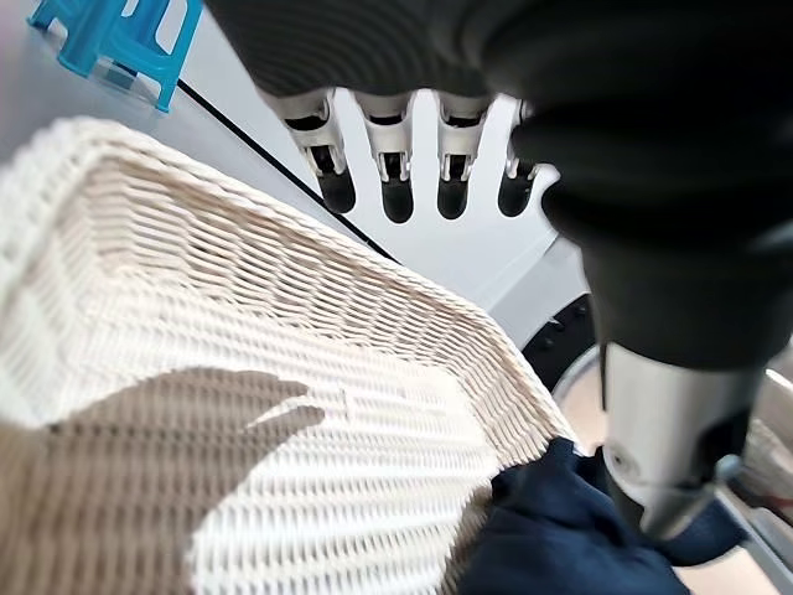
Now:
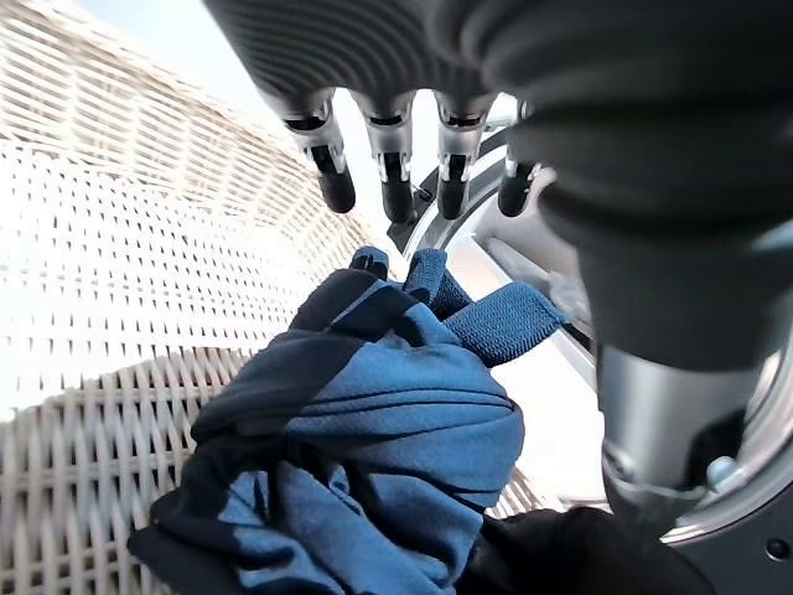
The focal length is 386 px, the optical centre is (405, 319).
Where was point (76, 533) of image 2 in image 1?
out of view
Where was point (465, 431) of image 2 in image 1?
out of view
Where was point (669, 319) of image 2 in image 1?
on the gripper
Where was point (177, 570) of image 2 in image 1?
out of view
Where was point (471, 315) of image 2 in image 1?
hidden
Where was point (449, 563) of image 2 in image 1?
out of view
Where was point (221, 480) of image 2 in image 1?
out of view
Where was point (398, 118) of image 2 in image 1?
on the gripper
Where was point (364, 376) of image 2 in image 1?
[586, 580]
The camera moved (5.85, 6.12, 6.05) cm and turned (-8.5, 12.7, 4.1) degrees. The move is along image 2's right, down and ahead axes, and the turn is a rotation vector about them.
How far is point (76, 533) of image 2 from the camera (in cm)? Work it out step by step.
Same point in image 1: out of view, so can't triangulate
Depth by eye: about 11.5 cm
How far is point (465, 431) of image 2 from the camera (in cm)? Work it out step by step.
Same point in image 1: out of view, so can't triangulate
Depth by eye: about 13.8 cm
